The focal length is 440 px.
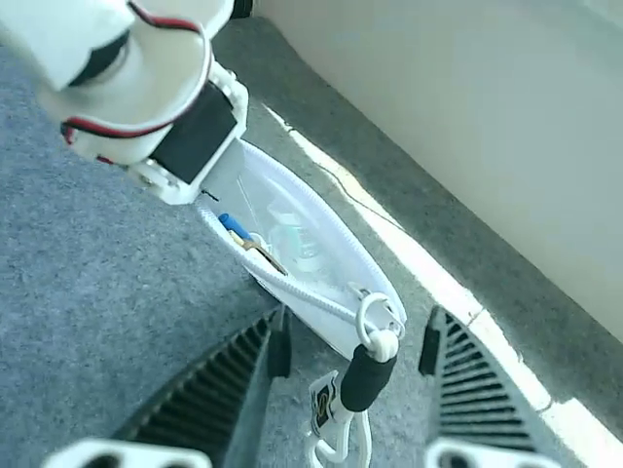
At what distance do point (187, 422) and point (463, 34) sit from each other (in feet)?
1.642

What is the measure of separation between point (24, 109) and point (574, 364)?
0.618 metres

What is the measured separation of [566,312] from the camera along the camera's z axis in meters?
0.471

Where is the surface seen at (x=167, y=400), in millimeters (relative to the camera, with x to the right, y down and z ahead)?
(-30, 33, 87)

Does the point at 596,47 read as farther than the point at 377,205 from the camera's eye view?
No

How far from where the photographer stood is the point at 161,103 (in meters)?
0.135

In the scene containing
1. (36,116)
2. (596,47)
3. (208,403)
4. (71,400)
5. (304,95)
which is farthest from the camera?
(304,95)

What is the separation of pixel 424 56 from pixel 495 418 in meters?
0.514

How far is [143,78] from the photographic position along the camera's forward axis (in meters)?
0.137

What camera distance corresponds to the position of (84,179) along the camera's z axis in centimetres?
42.3

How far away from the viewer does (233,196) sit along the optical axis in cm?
21.8

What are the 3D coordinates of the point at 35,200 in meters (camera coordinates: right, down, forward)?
(-0.257, -0.030, 0.393)

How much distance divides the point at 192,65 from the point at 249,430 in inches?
4.16

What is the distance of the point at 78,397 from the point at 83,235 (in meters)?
0.144

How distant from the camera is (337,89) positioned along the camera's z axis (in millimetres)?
657

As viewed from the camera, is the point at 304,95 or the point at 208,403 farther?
the point at 304,95

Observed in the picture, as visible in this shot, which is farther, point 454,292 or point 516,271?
point 516,271

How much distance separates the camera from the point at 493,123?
489mm

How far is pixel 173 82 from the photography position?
0.445 ft

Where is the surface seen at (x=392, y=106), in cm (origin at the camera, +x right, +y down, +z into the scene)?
(9.4, -17.1, 58.9)

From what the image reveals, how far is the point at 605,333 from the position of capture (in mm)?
465

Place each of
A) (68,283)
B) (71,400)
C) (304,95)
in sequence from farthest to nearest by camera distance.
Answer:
(304,95) > (68,283) > (71,400)

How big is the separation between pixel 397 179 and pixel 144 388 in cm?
36.9
